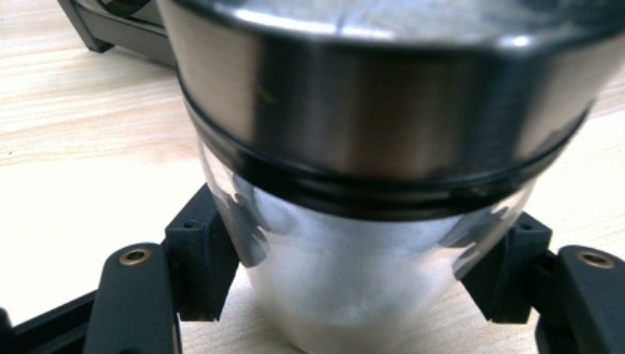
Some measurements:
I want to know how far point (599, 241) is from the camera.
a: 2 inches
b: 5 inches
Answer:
b
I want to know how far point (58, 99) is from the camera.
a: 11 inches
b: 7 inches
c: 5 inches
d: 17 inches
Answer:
b
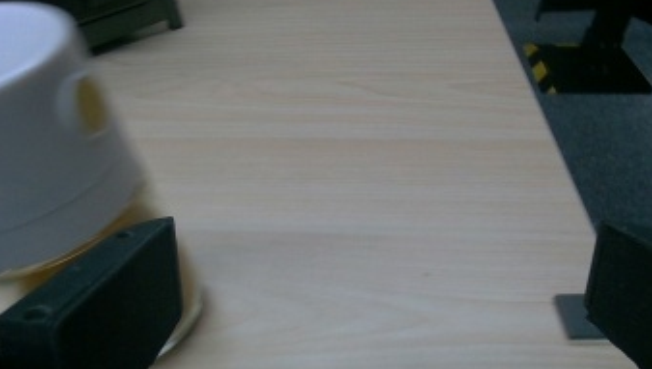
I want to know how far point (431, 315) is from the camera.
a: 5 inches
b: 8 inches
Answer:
b
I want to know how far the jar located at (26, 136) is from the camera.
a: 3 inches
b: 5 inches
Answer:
b
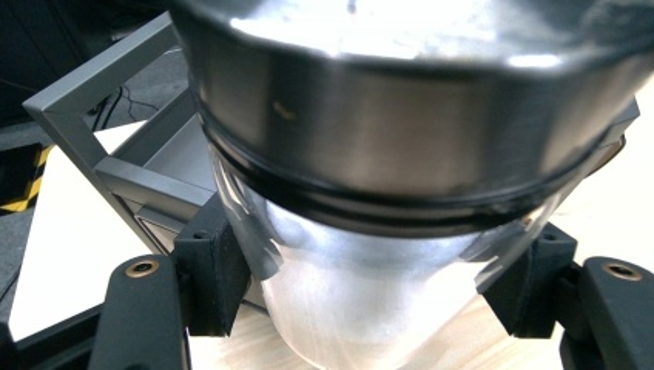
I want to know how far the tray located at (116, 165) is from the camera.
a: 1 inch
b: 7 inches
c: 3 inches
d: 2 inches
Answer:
b
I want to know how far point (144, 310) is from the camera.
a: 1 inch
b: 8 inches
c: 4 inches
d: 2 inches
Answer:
d
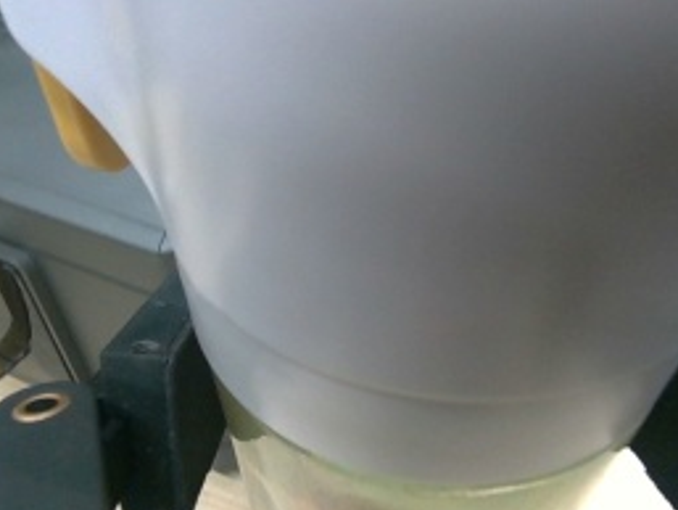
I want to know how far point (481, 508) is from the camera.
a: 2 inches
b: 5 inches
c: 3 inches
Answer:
c
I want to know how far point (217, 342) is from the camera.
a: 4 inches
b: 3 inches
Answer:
b
